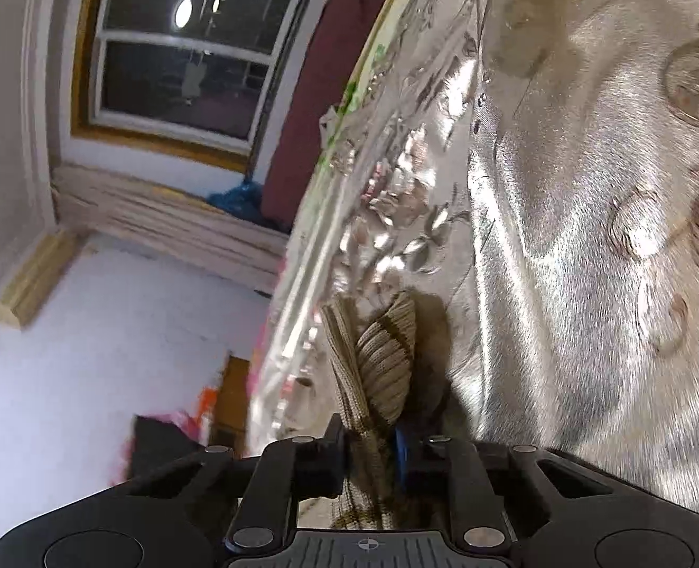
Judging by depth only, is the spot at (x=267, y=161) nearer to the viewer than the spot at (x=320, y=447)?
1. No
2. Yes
1
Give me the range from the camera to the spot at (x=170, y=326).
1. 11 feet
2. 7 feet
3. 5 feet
2
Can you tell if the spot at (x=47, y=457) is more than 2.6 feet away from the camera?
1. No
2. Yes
2
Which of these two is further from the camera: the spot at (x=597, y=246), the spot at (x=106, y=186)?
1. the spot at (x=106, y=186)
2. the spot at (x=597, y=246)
1
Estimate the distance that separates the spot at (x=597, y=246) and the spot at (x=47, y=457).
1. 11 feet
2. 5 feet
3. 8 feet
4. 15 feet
3
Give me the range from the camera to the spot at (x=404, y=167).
1 foot
